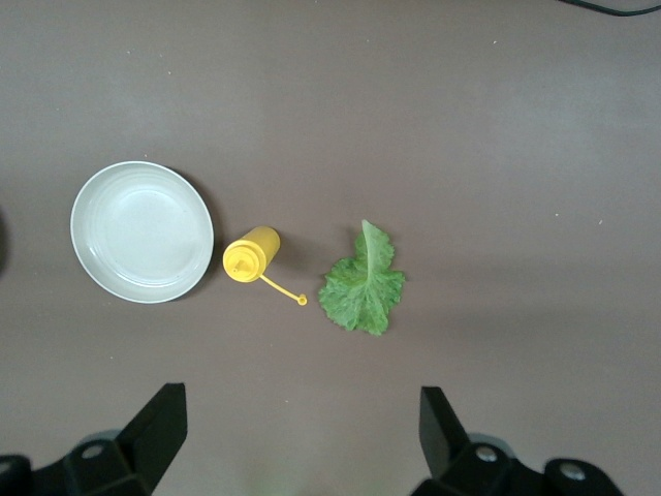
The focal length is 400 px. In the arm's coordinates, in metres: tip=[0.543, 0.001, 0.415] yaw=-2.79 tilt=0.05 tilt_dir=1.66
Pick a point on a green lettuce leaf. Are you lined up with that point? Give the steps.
Green lettuce leaf: pixel (358, 295)
Spot straight below the gripper: (326, 243)
Offset right in the picture ≈ 0.046 m
Offset up in the picture ≈ -0.073 m
Picture right, in the arm's axes = (cos(yaw), sin(yaw)) = (cos(-2.79), sin(-2.79)) = (-0.939, -0.344)
Picture up, in the arm's axes = (-sin(yaw), cos(yaw)) = (0.344, -0.939)
Move = offset right · picture right + offset up · picture up = 0.046 · (-0.939, -0.344) + (-0.073) · (0.344, -0.939) = (-0.068, 0.053) m
Target = tip + move = (0.543, 0.001) + (-0.068, 0.053) = (0.475, 0.054) m
Length of the move = √((-0.068)² + 0.053²) = 0.086 m
Lined up (within 0.02 m)? 0.086 ≥ 0.02, so no
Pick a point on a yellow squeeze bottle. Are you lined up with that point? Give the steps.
Yellow squeeze bottle: pixel (249, 255)
Spot straight below the gripper: (326, 243)
Offset right in the picture ≈ -0.078 m
Offset up in the picture ≈ 0.010 m (measured parallel to the ground, though from here the point appears below the landing spot)
Picture right, in the arm's axes = (cos(yaw), sin(yaw)) = (cos(-2.79), sin(-2.79)) = (-0.939, -0.344)
Picture up, in the arm's axes = (-sin(yaw), cos(yaw)) = (0.344, -0.939)
Move = offset right · picture right + offset up · picture up = -0.078 · (-0.939, -0.344) + 0.010 · (0.344, -0.939) = (0.077, 0.017) m
Target = tip + move = (0.543, 0.001) + (0.077, 0.017) = (0.620, 0.018) m
Length of the move = √(0.077² + 0.017²) = 0.079 m
Lined up (within 0.02 m)? 0.079 ≥ 0.02, so no
